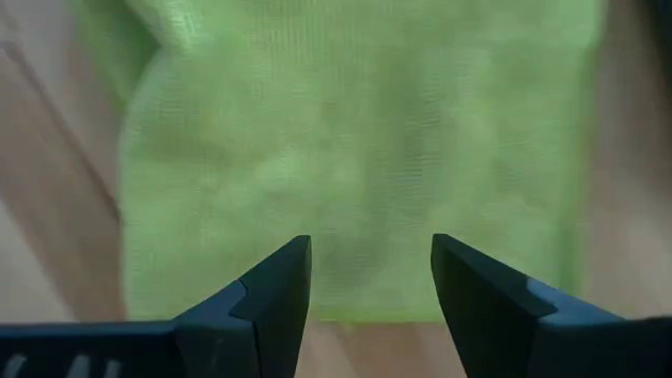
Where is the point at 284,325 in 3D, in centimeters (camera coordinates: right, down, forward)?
(-1.1, 2.9, 7.3)

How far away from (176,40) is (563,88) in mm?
139

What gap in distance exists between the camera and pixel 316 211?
13.3 centimetres

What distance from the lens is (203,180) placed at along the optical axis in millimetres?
133

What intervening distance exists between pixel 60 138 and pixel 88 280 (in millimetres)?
58

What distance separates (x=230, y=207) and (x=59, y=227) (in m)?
0.072

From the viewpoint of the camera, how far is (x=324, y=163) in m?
0.130

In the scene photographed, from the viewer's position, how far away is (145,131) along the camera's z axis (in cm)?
12.9

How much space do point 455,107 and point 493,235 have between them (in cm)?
5.1

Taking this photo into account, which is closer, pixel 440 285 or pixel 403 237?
pixel 440 285

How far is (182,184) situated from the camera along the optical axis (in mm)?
133

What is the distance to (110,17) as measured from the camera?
0.126 metres

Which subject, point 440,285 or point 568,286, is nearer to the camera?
point 440,285

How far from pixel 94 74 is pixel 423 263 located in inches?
5.66

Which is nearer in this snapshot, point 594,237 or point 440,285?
point 440,285

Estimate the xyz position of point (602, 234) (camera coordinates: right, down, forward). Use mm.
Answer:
(102, 17, 129)

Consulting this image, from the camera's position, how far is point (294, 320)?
8.1 centimetres

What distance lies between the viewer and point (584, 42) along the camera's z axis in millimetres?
118

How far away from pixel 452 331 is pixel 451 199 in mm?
54

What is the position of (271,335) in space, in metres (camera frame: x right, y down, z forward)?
(-0.012, 0.028, 0.065)

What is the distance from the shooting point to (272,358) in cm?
6.7
